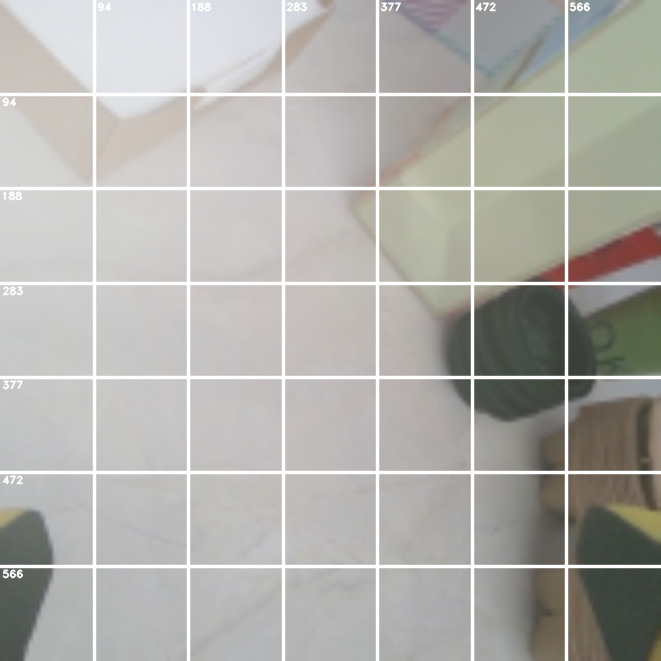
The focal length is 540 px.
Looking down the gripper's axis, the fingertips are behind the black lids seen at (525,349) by 24 centimetres.
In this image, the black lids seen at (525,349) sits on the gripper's right.
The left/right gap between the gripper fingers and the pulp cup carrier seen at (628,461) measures 22 centimetres to the right.
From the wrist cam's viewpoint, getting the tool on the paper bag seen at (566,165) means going up.
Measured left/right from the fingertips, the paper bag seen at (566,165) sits 14 centimetres to the right.
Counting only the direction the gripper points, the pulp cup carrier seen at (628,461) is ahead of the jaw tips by 22 centimetres.
